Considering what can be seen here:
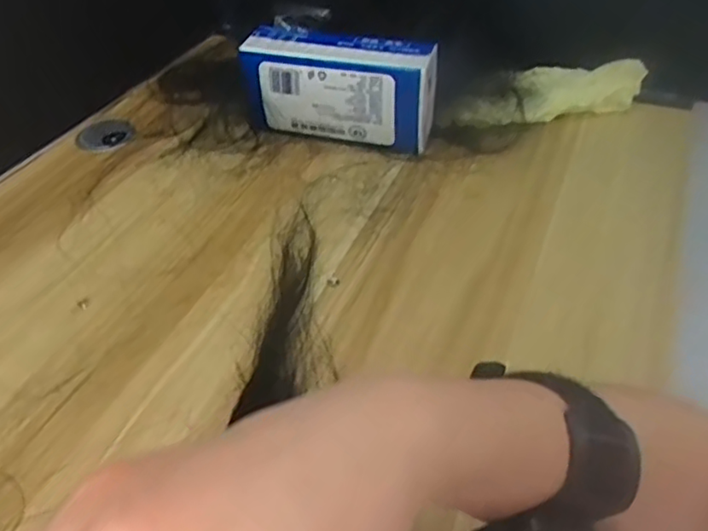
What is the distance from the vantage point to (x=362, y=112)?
1.924 feet

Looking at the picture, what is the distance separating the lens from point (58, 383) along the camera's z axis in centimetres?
41.2

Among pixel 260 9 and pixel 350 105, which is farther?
pixel 260 9

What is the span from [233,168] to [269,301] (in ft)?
0.59

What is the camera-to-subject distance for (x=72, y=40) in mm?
853

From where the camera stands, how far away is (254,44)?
0.59 meters

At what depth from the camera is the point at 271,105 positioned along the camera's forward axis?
0.62 m

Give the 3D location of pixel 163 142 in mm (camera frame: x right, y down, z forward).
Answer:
(-190, -123, 626)

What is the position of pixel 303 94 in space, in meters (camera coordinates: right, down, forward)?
(-0.048, -0.161, 0.593)

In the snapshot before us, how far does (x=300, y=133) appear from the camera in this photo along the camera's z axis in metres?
0.62

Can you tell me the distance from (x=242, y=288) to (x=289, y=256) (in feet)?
0.16

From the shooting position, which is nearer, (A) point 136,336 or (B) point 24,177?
(A) point 136,336

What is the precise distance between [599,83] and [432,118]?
17.4cm

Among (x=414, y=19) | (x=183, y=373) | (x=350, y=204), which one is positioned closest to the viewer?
(x=183, y=373)

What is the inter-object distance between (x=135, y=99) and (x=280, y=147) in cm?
19.5

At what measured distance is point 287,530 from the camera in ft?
0.47

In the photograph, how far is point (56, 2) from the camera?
823mm

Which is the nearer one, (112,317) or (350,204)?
(112,317)

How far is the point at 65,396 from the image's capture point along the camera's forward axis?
407mm

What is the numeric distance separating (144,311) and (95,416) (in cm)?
9.0

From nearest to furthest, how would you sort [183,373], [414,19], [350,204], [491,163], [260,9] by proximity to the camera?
1. [183,373]
2. [350,204]
3. [491,163]
4. [414,19]
5. [260,9]

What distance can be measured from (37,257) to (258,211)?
181mm

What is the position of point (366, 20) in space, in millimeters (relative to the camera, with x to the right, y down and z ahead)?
(16, -317, 819)
